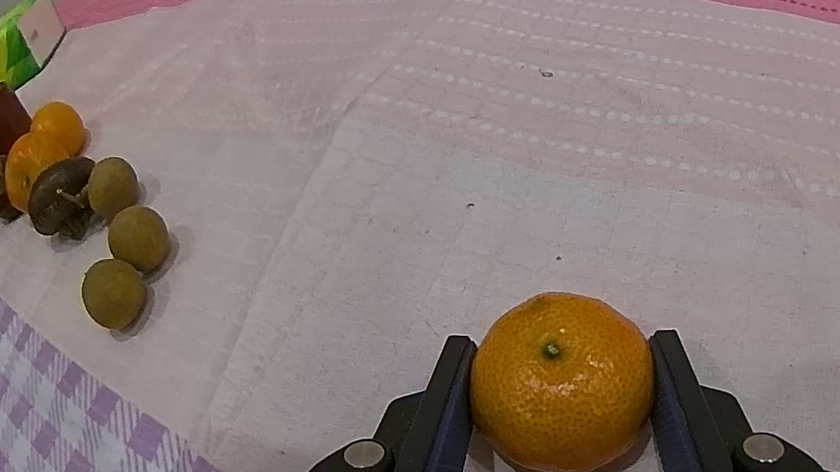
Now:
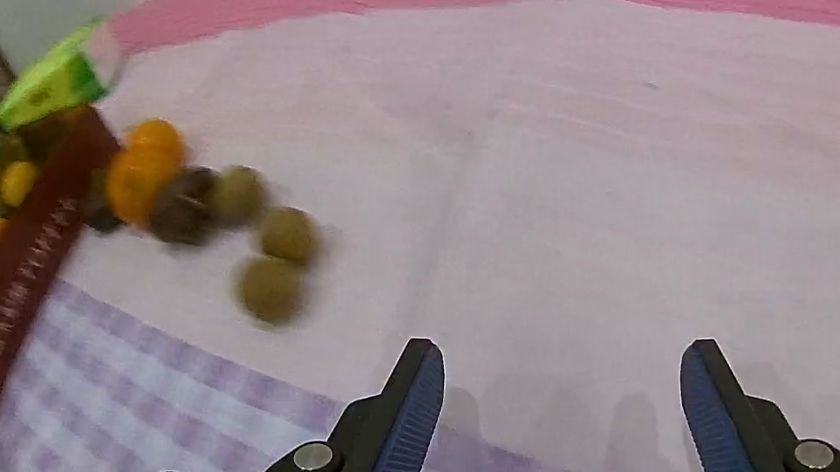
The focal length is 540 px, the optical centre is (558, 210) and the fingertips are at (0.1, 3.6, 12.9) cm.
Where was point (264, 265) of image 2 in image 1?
[106, 268]
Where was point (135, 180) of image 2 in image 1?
[26, 168]
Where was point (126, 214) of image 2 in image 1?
[18, 203]
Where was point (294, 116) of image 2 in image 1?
[181, 104]
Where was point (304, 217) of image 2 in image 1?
[153, 218]
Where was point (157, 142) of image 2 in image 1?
[53, 128]
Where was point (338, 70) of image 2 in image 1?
[234, 54]
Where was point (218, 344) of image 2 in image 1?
[73, 348]
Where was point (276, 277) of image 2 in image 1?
[116, 281]
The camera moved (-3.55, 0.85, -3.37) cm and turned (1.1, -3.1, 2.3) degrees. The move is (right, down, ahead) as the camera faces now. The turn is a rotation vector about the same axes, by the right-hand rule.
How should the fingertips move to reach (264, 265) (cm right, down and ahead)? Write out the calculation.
Same point in image 1: (106, 268)
Lens distortion: too large to triangulate
Depth ~ 17.1 cm
Right of the camera ~ -10.5 cm
Down from the camera ~ 2.0 cm
Offset = (right, down, depth) - fingertips = (-10.5, 2.0, 17.1) - (0.1, 3.6, 12.9) = (-10.6, -1.6, 4.2) cm
Between the fingers? no
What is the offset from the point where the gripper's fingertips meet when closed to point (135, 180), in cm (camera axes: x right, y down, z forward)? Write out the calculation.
Same point in image 1: (26, 168)
Lens distortion: too large to triangulate
Depth ~ 20.5 cm
Right of the camera ~ -20.8 cm
Down from the camera ~ -1.5 cm
Offset = (right, down, depth) - fingertips = (-20.8, -1.5, 20.5) - (0.1, 3.6, 12.9) = (-20.9, -5.1, 7.6) cm
Between the fingers? no
